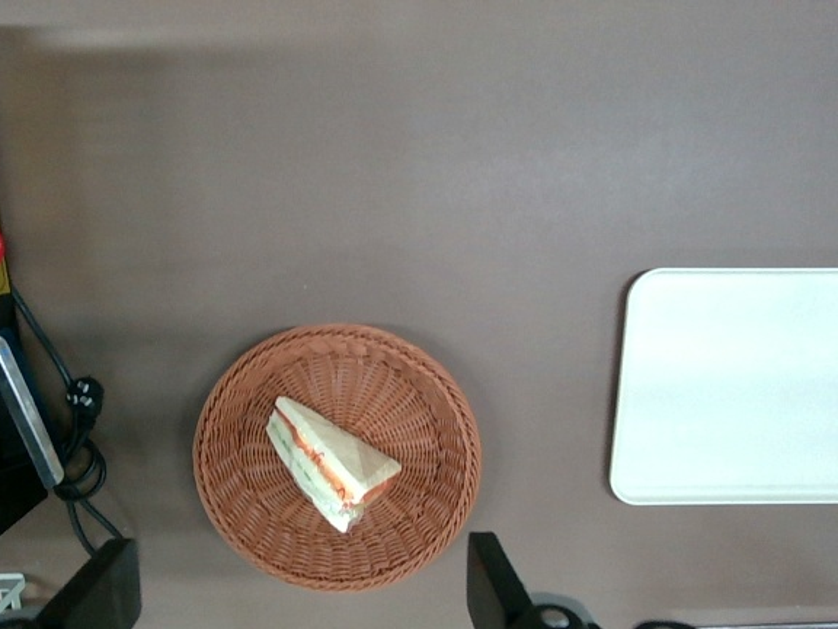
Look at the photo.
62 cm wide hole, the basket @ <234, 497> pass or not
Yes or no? yes
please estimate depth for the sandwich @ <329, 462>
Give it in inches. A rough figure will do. 21 in
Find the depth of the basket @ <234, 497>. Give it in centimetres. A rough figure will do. 61 cm
